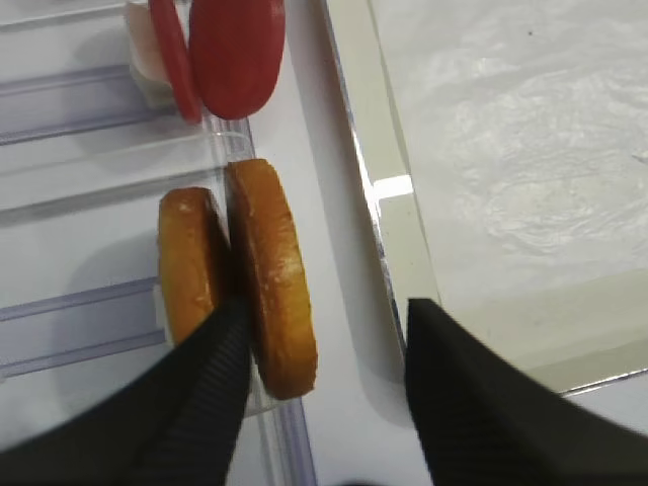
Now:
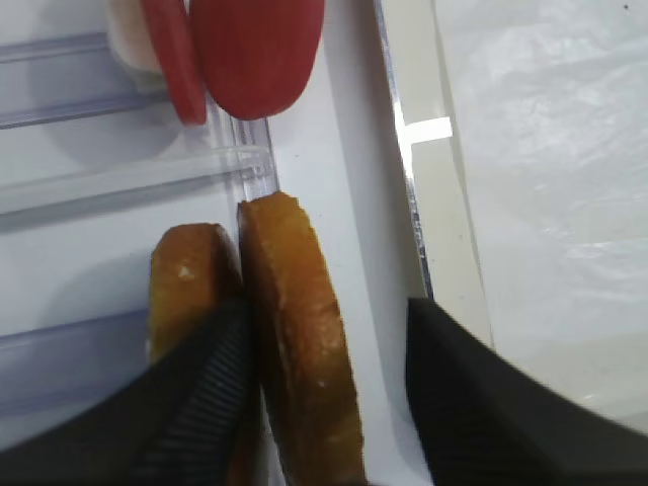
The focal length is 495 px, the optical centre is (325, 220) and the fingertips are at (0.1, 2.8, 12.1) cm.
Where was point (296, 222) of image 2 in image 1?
[264, 168]
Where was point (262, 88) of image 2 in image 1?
[241, 93]
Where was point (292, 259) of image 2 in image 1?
[260, 187]
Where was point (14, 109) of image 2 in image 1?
[49, 124]
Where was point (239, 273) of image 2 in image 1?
[226, 232]
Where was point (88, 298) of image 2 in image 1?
[103, 270]
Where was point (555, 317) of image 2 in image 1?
[490, 278]
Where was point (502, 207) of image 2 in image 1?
[441, 189]
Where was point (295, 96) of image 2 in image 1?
[266, 97]
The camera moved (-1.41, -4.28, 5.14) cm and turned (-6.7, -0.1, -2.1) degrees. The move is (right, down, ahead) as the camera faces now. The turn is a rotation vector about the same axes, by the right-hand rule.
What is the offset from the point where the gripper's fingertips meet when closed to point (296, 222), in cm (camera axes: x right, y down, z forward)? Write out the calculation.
Match in image 1: (264, 168)
Lens distortion: small
Corrected for the turn = (264, 168) rotated by (6.7, 0.1, 2.1) degrees = (267, 106)
Shift in y = 106 − 222 = -116 px
Pixels from centre = 106 − 220 = -114 px
Depth = (focal length × move down − pixels from centre × move ahead) / shift = (495 × (-4.28) − (-114) × 5.14) / (-116) = (-2118.6 − (-585.96)) / (-116) = -1532.64 / (-116) = 13.2 cm
Right of the camera = (x − centre x) × depth / focal length = (296 − 325) × 13.2 / 495 = -0.8 cm
Down from the camera = (y − centre y) × depth / focal length = (222 − 220) × 13.2 / 495 = 0.1 cm
From the fingertips = (right, down, depth) − fingertips = (-0.8, 0.1, 13.2) − (0.1, 2.8, 12.1) = (-0.9, -2.7, 1.1) cm
Between the fingers? no
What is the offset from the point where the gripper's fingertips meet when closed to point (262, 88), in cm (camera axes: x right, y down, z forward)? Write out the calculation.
Match in image 1: (241, 93)
Lens distortion: small
Corrected for the turn = (241, 93) rotated by (6.7, 0.1, 2.1) degrees = (245, 26)
Shift in y = 26 − 88 = -62 px
Pixels from centre = 26 − 220 = -194 px
Depth = (focal length × move down − pixels from centre × move ahead) / shift = (495 × (-4.28) − (-194) × 5.14) / (-62) = (-2118.6 − (-997.16)) / (-62) = -1121.44 / (-62) = 18.1 cm
Right of the camera = (x − centre x) × depth / focal length = (262 − 325) × 18.1 / 495 = -2.3 cm
Down from the camera = (y − centre y) × depth / focal length = (88 − 220) × 18.1 / 495 = -4.8 cm
From the fingertips = (right, down, depth) − fingertips = (-2.3, -4.8, 18.1) − (0.1, 2.8, 12.1) = (-2.4, -7.6, 6.0) cm
Between the fingers? no
